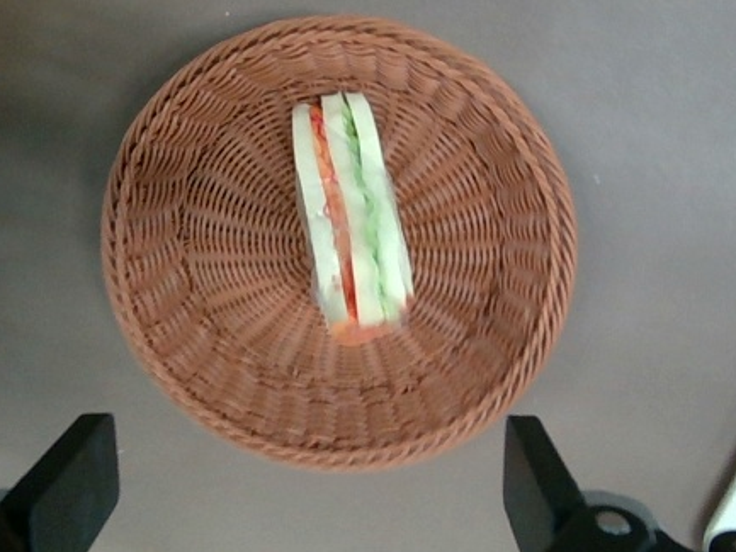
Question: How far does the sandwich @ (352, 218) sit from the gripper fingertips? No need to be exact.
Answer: 21 centimeters

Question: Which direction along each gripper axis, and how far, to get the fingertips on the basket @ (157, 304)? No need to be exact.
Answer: Left 12 centimeters, down 5 centimeters and forward 27 centimeters

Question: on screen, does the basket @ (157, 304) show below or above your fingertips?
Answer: Above

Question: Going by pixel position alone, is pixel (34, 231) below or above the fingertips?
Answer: Above

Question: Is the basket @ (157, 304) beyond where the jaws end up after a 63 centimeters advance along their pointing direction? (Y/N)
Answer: N

